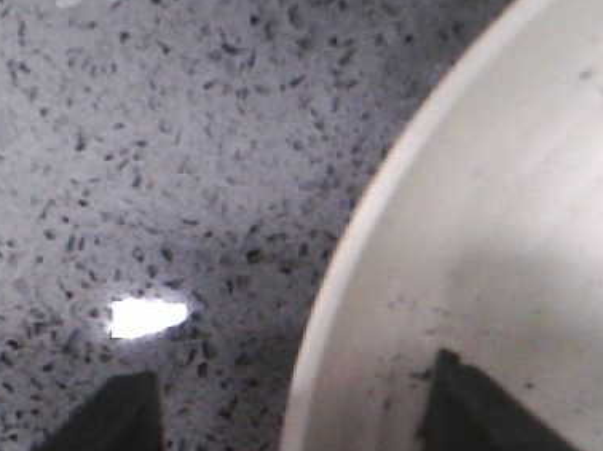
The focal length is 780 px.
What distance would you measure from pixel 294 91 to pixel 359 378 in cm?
4.8

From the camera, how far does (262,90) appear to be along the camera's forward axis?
0.426 feet

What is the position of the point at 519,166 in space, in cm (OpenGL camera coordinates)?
(3.3, 0.9, -12.1)

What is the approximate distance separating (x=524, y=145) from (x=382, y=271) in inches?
1.13

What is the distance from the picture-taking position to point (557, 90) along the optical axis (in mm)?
116

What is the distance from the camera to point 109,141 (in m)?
0.133

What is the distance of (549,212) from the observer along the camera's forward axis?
0.409ft

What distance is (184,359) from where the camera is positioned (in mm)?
134

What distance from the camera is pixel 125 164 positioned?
0.436ft

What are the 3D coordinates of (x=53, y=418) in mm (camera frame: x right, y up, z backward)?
(-44, -34, -137)

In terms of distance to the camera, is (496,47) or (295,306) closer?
(496,47)

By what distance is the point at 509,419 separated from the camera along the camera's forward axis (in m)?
0.099

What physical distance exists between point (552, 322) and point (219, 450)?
6.0 cm

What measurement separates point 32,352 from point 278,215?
1.96 inches

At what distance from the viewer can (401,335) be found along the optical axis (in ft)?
0.412

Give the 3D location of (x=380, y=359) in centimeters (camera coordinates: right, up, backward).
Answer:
(1.3, -2.2, -12.5)

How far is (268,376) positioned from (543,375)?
1.78 inches

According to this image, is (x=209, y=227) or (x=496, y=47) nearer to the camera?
(x=496, y=47)

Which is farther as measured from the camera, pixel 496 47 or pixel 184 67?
pixel 184 67

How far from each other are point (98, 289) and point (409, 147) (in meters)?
0.063

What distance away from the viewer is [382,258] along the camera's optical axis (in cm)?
12.1
